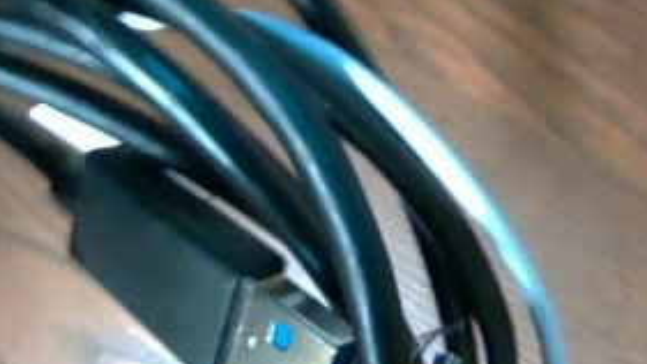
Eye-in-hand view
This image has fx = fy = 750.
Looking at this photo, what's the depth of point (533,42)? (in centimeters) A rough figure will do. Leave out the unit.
34

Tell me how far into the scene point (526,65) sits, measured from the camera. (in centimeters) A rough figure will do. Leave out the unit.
34

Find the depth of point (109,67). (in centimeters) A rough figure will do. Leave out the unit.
10

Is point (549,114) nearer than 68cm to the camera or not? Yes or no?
Yes.

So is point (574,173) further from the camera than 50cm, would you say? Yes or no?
No.

